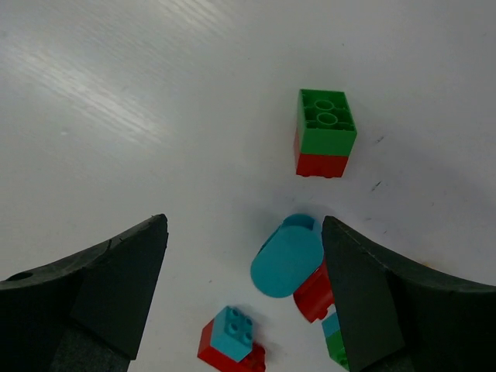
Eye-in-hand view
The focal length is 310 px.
When handing tools across in bottom-to-top image order, which of the green lego seen at x=326, y=124 or the red lego seen at x=256, y=360 passes over first?
(A) the green lego (B) the red lego
-> B
Pushing the green lego seen at x=326, y=124 from its right side in the image, would it travel toward the middle or the edge of the photo?
(A) the middle (B) the edge
-> A
